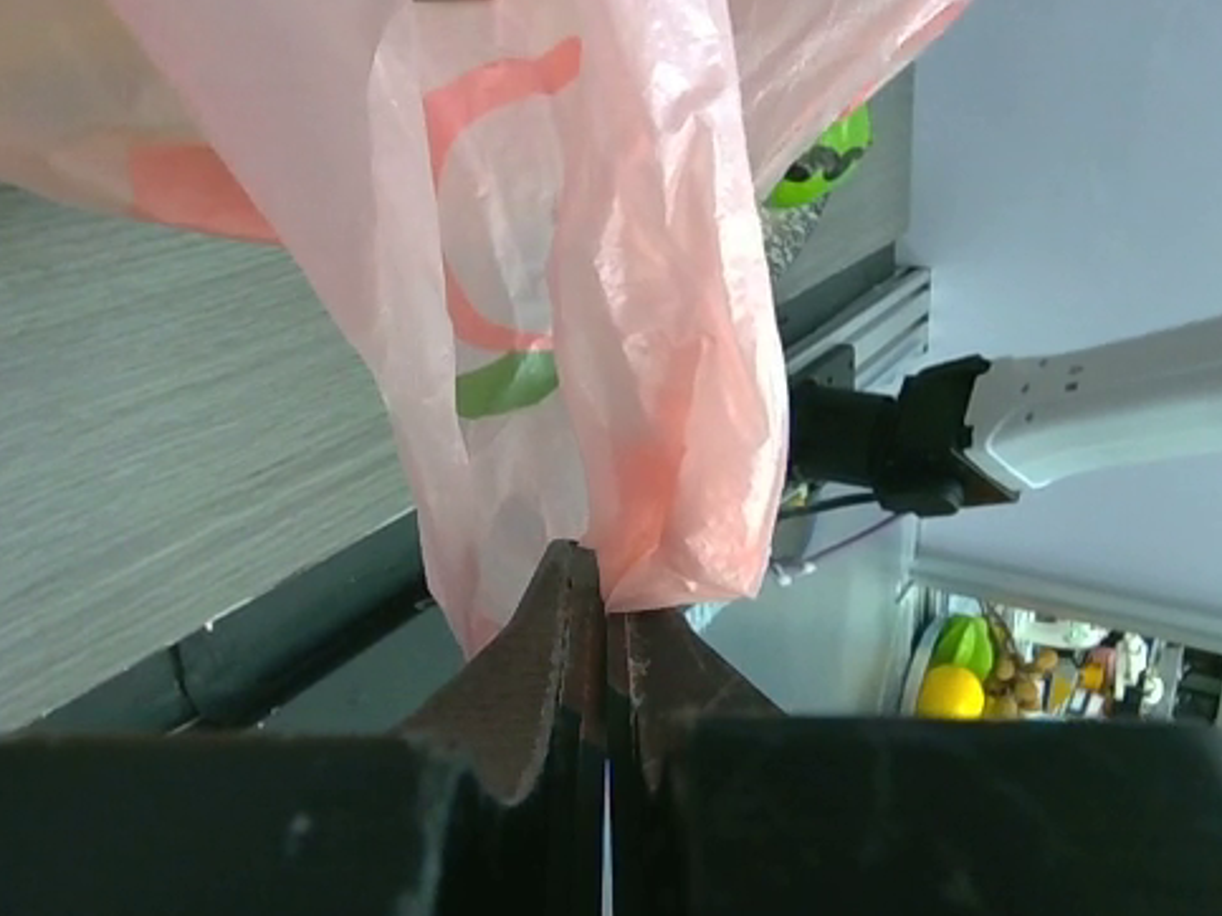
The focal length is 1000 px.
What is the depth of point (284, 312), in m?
0.32
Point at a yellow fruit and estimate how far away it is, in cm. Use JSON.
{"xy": [955, 697], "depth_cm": 99.6}
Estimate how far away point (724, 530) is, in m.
0.11
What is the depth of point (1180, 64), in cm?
73.7
